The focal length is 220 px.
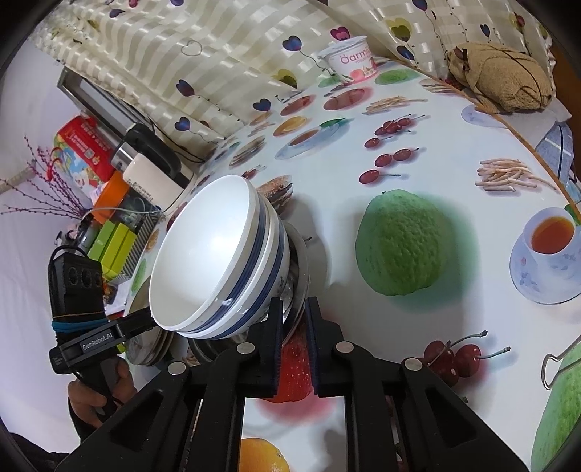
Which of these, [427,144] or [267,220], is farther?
[427,144]

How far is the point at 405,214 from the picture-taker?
155mm

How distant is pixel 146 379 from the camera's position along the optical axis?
0.240 meters

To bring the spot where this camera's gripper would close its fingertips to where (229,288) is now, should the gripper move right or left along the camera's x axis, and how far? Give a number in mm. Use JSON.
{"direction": "left", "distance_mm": 31}

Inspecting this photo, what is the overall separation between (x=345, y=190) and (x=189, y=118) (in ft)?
1.870

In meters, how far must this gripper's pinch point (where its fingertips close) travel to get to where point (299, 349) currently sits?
0.043

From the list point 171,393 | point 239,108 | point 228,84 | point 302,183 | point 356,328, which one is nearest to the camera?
point 171,393

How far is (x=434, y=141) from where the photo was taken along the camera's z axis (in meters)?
0.167

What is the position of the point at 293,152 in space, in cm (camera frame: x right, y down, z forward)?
(0.4, -13.8, 30.8)

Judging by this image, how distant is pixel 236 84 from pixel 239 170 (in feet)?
0.954

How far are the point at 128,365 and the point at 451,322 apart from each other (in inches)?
11.63

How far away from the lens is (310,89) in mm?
468

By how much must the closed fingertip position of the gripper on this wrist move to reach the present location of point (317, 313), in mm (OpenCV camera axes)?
(12, -5, -27)

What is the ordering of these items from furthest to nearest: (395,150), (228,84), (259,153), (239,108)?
(239,108) > (228,84) > (259,153) > (395,150)

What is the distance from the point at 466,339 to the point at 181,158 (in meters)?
0.757

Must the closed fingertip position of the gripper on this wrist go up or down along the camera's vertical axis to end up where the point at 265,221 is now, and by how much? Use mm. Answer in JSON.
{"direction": "up", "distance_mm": 51}

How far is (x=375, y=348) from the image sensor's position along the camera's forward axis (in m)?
0.121

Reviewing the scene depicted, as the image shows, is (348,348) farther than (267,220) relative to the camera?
No

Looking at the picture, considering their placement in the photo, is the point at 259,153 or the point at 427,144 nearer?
the point at 427,144

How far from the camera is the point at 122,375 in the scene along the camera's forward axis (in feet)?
0.499

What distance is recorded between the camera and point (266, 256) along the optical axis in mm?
119

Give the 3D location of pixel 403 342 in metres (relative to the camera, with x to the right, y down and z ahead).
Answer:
(0.068, 0.057, 0.112)

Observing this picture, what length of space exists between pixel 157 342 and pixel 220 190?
200 millimetres

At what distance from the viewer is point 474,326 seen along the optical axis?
89 millimetres

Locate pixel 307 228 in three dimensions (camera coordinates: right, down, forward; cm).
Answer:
(1.6, -1.7, 20.9)

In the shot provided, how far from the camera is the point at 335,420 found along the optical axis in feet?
0.349

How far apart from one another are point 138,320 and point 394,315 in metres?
0.190
